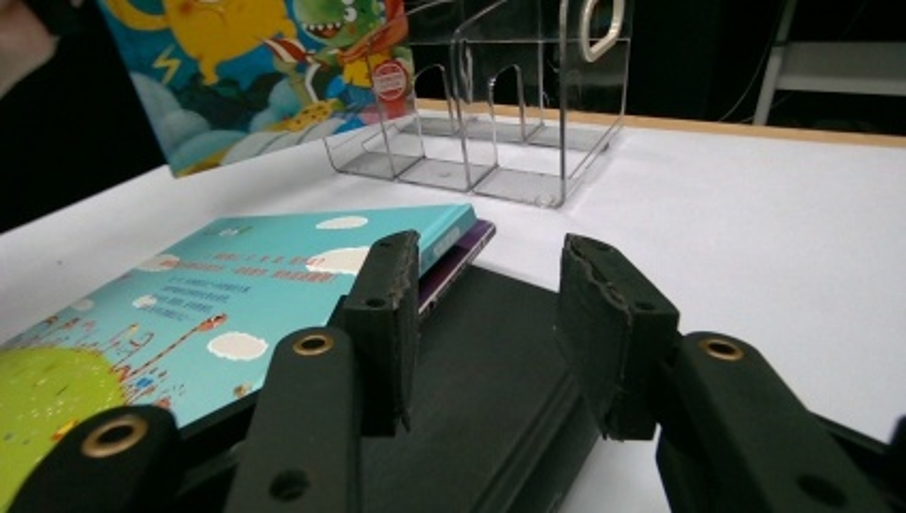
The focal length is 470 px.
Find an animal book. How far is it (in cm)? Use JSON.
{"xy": [261, 75], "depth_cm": 36.8}
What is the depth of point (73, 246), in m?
0.405
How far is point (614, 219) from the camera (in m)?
0.319
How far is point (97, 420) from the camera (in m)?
0.057
